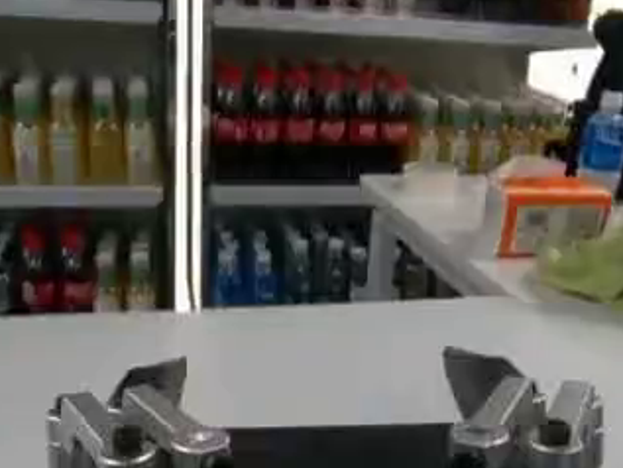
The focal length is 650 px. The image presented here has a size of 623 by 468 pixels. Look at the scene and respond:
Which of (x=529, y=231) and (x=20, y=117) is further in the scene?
(x=20, y=117)

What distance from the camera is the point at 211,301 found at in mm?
1382

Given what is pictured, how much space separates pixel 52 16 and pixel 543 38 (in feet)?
3.427

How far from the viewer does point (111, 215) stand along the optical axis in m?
1.500

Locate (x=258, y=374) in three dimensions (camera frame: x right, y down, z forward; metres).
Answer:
(-0.043, 0.112, 0.521)

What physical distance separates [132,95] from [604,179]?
0.867 metres

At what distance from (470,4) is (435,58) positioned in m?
0.317

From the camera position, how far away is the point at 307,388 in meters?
0.506

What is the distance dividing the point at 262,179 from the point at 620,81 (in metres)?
0.718

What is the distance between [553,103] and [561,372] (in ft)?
3.694

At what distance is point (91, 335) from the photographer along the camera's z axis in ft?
1.841

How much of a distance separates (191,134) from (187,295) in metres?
0.327

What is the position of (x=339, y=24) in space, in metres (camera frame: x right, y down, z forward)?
(0.054, -0.424, 1.320)

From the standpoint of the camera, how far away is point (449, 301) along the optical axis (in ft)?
2.256

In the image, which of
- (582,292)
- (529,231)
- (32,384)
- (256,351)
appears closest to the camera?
(32,384)

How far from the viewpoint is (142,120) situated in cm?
129.2

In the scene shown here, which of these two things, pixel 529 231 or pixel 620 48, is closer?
pixel 529 231

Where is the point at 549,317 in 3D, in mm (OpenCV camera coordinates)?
(242, 85, 667)

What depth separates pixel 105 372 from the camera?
502 millimetres

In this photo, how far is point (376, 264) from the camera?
4.205ft

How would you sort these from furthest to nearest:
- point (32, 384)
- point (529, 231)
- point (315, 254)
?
point (315, 254), point (529, 231), point (32, 384)

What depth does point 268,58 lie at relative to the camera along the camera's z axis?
159.2cm

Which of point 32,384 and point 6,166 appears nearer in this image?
point 32,384
